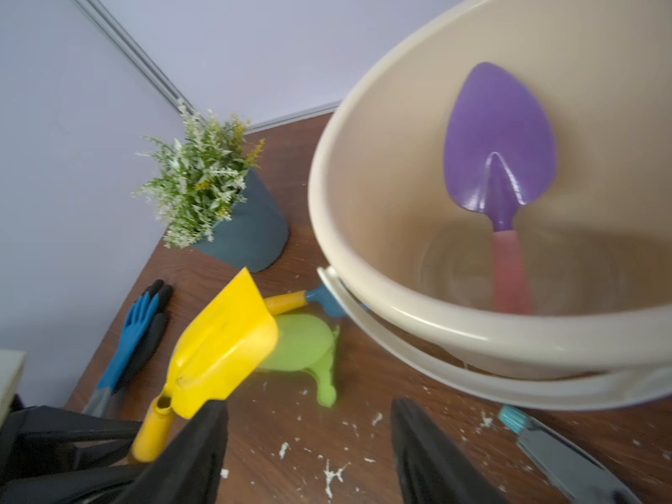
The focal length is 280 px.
pointing line of jaws within 0.04 metres of the yellow trowel at (228, 340)
(Y/N)
Answer: N
distance from fingertips to the purple trowel at (499, 161)?
Answer: 0.219 metres
Which way is the cream plastic bucket at (594, 55) from the fingertips, left or right, and how far?
Answer: 0.173 metres to the right
